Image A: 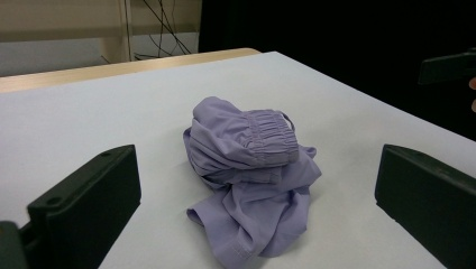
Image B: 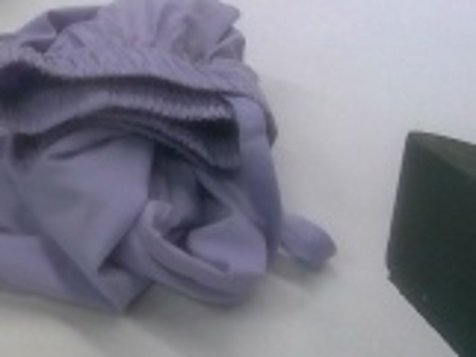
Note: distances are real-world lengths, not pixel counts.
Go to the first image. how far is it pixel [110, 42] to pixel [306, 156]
~73.6 inches

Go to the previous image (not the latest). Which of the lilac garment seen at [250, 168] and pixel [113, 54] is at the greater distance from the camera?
pixel [113, 54]

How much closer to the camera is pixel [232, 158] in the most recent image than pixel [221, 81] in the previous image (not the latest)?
8.8 inches

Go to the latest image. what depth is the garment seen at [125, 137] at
~9.8 inches

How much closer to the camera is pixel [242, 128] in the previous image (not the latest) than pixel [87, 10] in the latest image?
2.4 inches

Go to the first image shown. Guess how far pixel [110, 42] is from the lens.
~66.9 inches

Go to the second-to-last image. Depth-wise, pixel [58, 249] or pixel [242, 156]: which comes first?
pixel [58, 249]

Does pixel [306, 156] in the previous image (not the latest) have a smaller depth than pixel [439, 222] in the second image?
no

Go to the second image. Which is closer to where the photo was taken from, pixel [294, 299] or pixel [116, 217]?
pixel [116, 217]

